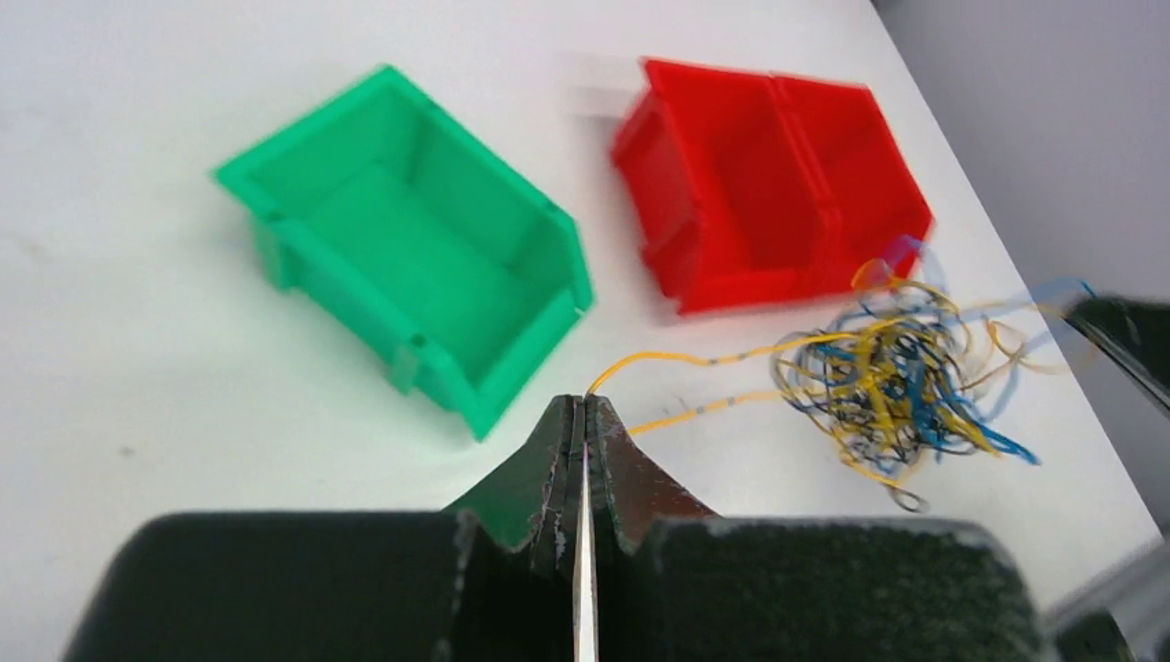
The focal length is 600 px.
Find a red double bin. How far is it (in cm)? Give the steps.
Location: (758, 157)
Endpoints: (759, 74), (783, 301)
Span in the image = sqrt((783 - 759)^2 + (301 - 74)^2) = 228 px
Real span ≈ 18.0 cm
Distance = focal length * real span / span in the image = 600 * 18.0 / 228 = 47.4 cm
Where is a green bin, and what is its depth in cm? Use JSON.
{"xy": [403, 228], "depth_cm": 38.7}
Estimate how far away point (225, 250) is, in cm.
34.2
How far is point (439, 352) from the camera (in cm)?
28.7
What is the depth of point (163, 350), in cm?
31.1
